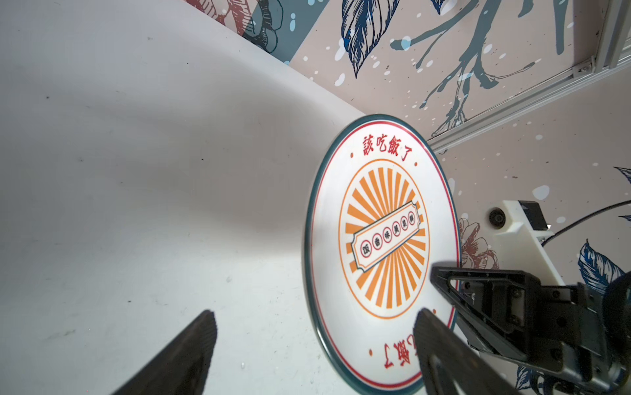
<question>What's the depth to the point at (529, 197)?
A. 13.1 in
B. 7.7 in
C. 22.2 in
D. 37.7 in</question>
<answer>C</answer>
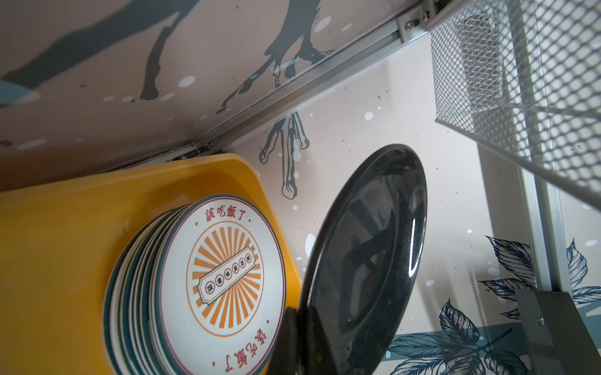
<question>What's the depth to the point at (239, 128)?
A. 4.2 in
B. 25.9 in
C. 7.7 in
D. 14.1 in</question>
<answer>D</answer>
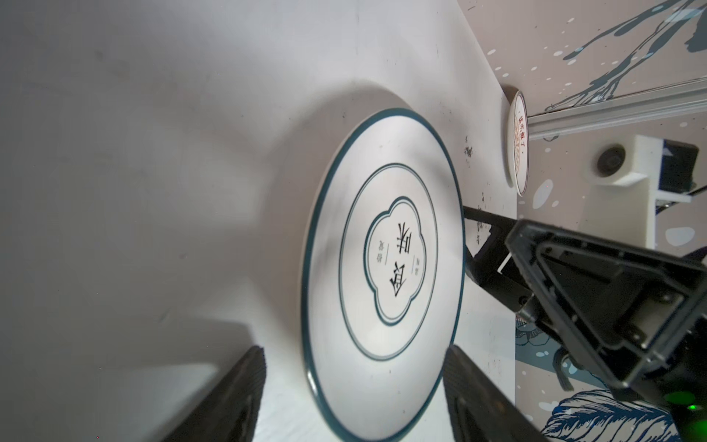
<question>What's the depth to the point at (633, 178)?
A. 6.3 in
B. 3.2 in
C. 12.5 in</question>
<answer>A</answer>
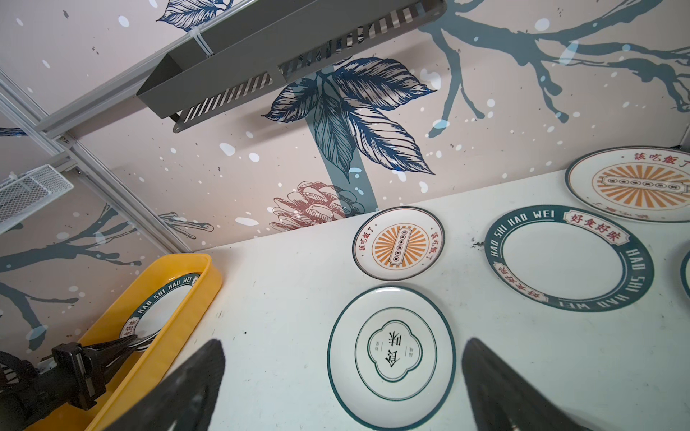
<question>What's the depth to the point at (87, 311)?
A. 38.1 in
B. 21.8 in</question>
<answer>B</answer>
